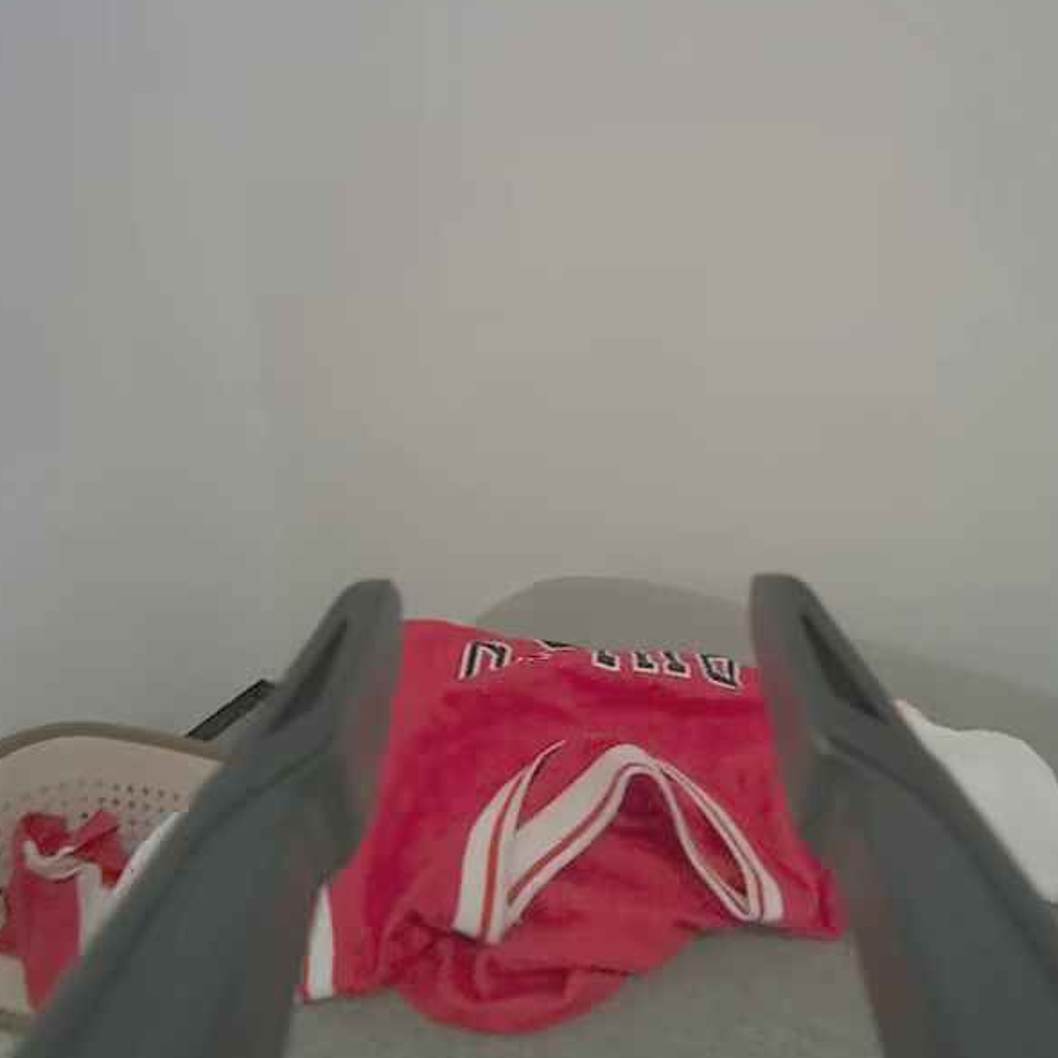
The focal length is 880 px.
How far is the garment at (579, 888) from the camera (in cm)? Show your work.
Physical size ≈ 14.5 cm
Edges: (564, 1019), (607, 650)
Apparent size = √((607 − 564)² + (1019 − 650)²) = 371 px
Distance from the camera = focal length × physical size ÷ apparent size = 880 × 14.5 ÷ 371 = 34.4 cm
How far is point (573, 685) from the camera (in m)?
0.383
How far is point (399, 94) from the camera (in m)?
0.619
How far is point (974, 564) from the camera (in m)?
0.623
